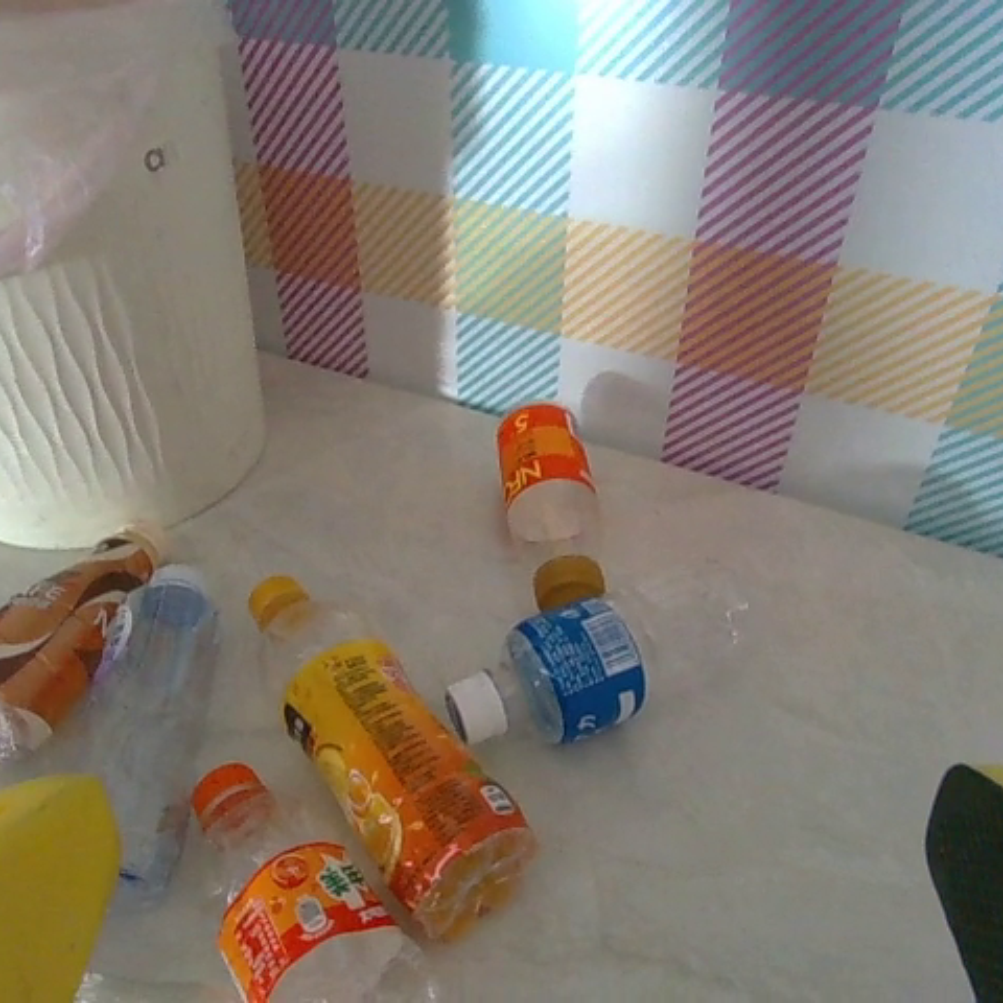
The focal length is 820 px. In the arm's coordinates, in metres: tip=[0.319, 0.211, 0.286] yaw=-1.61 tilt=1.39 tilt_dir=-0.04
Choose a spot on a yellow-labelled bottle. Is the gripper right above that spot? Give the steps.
Yellow-labelled bottle: at (400, 784)
Spot straight below the gripper: below the picture
Error right in the picture ~ -0.044 m
Error up in the picture ~ 0.145 m
Picture right, in the arm's axes = (cos(yaw), sin(yaw)) = (cos(-1.61), sin(-1.61)) = (-0.039, -0.999)
Picture up, in the arm's axes = (-sin(yaw), cos(yaw)) = (0.999, -0.039)
Move = error right * picture right + error up * picture up = -0.044 * (-0.039, -0.999) + 0.145 * (0.999, -0.039) = (0.147, 0.038) m
Goal = tip + move = (0.319, 0.211) + (0.147, 0.038) = (0.466, 0.249) m
Distance to move = sqrt(0.147**2 + 0.038**2) = 0.152 m
Lined up (within 0.02 m)? 0.152 >= 0.02, so no
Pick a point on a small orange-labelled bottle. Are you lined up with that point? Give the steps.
Small orange-labelled bottle: at (297, 920)
Spot straight below the gripper: below the picture
Error right in the picture ~ -0.076 m
Error up in the picture ~ 0.092 m
Picture right, in the arm's axes = (cos(yaw), sin(yaw)) = (cos(-1.61), sin(-1.61)) = (-0.039, -0.999)
Picture up, in the arm's axes = (-sin(yaw), cos(yaw)) = (0.999, -0.039)
Move = error right * picture right + error up * picture up = -0.076 * (-0.039, -0.999) + 0.092 * (0.999, -0.039) = (0.095, 0.072) m
Goal = tip + move = (0.319, 0.211) + (0.095, 0.072) = (0.414, 0.283) m
Distance to move = sqrt(0.095**2 + 0.072**2) = 0.119 m
Lined up (within 0.02 m)? 0.119 >= 0.02, so no
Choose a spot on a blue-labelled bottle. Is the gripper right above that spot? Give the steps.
Blue-labelled bottle: at (573, 673)
Spot straight below the gripper: below the picture
Error right in the picture ~ 0.030 m
Error up in the picture ~ 0.207 m
Picture right, in the arm's axes = (cos(yaw), sin(yaw)) = (cos(-1.61), sin(-1.61)) = (-0.039, -0.999)
Picture up, in the arm's axes = (-sin(yaw), cos(yaw)) = (0.999, -0.039)
Move = error right * picture right + error up * picture up = 0.030 * (-0.039, -0.999) + 0.207 * (0.999, -0.039) = (0.206, -0.038) m
Goal = tip + move = (0.319, 0.211) + (0.206, -0.038) = (0.525, 0.173) m
Distance to move = sqrt(0.206**2 + (-0.038)**2) = 0.209 m
Lined up (within 0.02 m)? 0.209 >= 0.02, so no
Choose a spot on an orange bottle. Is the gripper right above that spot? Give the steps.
Orange bottle: at (544, 471)
Spot straight below the gripper: below the picture
Error right in the picture ~ 0.020 m
Error up in the picture ~ 0.364 m
Picture right, in the arm's axes = (cos(yaw), sin(yaw)) = (cos(-1.61), sin(-1.61)) = (-0.039, -0.999)
Picture up, in the arm's axes = (-sin(yaw), cos(yaw)) = (0.999, -0.039)
Move = error right * picture right + error up * picture up = 0.020 * (-0.039, -0.999) + 0.364 * (0.999, -0.039) = (0.363, -0.034) m
Goal = tip + move = (0.319, 0.211) + (0.363, -0.034) = (0.682, 0.177) m
Distance to move = sqrt(0.363**2 + (-0.034)**2) = 0.365 m
Lined up (within 0.02 m)? 0.365 >= 0.02, so no
